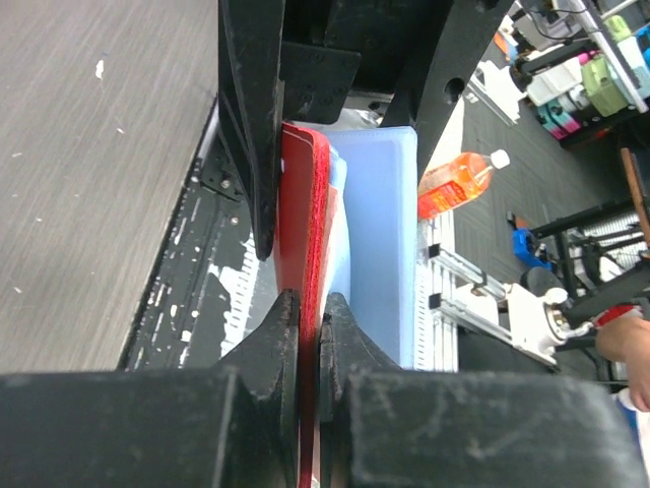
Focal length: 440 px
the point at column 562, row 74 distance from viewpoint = 4346 millimetres
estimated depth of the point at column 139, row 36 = 624 millimetres
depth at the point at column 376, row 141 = 146 millimetres
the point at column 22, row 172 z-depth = 461 millimetres
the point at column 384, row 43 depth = 182 millimetres
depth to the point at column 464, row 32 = 160 millimetres
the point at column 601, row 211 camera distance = 3287 millimetres
